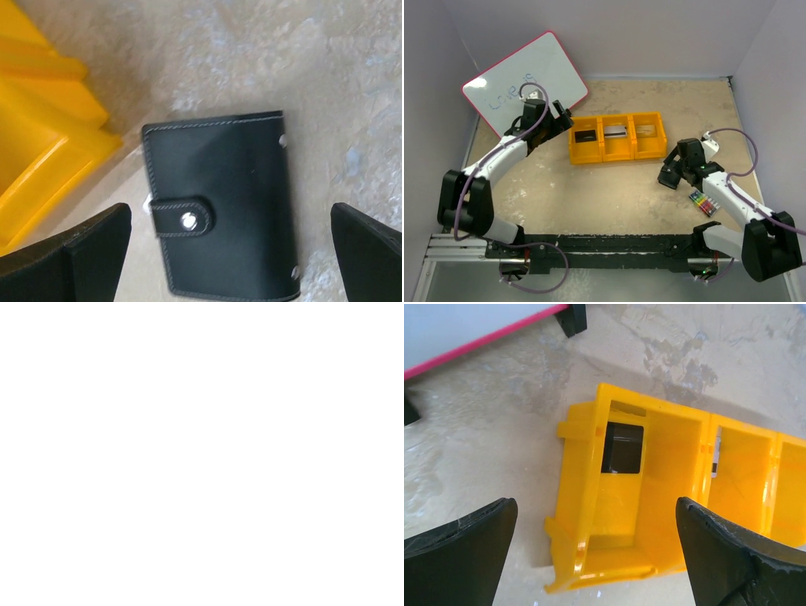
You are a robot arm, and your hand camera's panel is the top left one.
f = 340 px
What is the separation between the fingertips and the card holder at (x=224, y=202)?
29 millimetres

